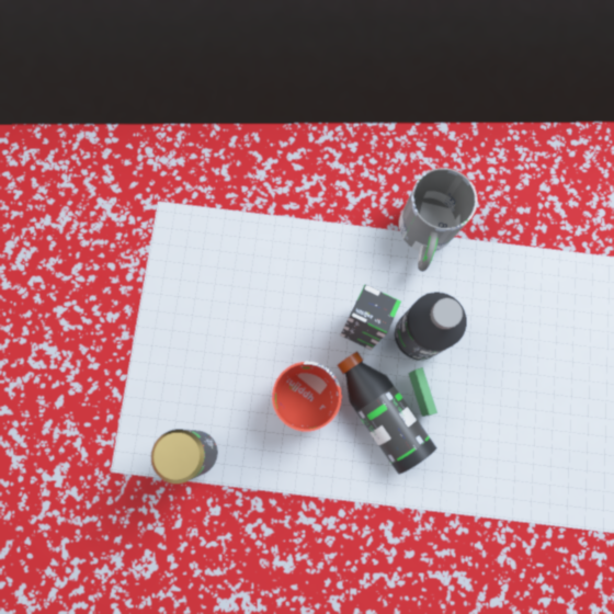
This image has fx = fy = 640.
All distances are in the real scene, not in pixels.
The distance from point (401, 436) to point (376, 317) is 5.9 inches.
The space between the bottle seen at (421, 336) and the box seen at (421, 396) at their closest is 0.5 inches.
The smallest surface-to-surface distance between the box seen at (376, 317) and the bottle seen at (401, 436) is 0.5 inches.
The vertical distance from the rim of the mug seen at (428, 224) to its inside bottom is 3.5 inches.
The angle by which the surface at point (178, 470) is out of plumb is 90 degrees.
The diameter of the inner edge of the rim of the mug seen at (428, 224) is 2.8 inches.
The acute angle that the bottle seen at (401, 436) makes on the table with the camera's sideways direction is 56 degrees.
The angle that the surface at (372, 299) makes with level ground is 0 degrees.
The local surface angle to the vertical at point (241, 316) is 90 degrees.
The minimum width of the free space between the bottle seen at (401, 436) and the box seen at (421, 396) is 0.4 inches.
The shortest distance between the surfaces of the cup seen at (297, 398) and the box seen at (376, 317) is 2.0 inches.
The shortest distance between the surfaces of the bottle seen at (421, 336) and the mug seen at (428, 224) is 1.4 inches.
